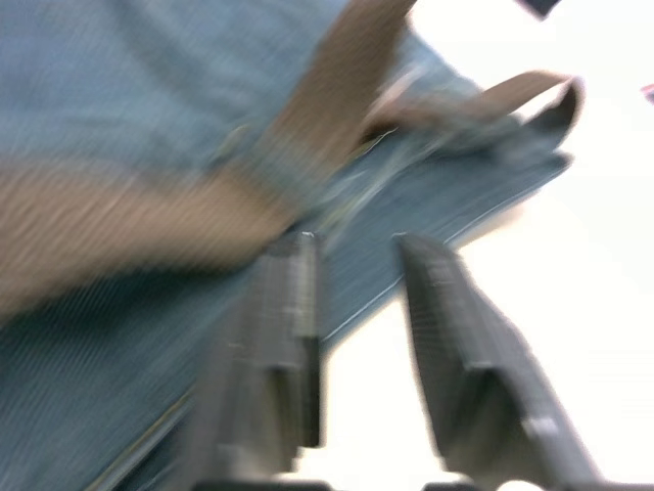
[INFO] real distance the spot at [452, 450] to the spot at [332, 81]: 12.6 centimetres
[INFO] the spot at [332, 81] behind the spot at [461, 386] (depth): 8.6 centimetres
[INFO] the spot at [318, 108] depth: 15.1 centimetres
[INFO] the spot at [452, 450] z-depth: 6.9 centimetres
